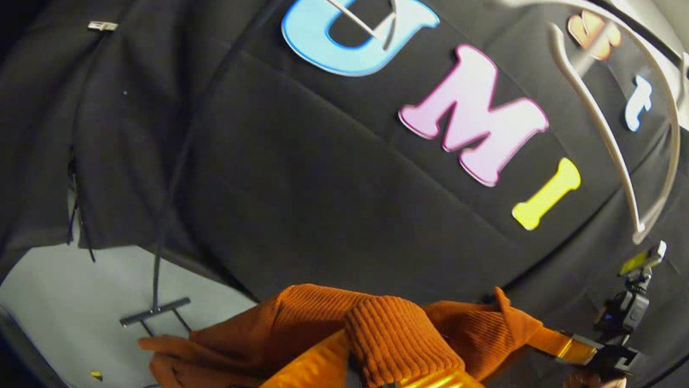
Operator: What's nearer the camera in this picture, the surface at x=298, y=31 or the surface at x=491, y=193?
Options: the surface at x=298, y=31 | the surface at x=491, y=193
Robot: the surface at x=298, y=31
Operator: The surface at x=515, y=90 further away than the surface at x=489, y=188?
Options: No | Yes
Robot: No
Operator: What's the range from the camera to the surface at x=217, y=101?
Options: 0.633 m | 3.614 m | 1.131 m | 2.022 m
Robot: 0.633 m
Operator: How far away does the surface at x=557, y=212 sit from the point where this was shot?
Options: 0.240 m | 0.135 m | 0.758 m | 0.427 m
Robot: 0.758 m
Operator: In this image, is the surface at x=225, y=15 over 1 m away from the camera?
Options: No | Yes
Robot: No
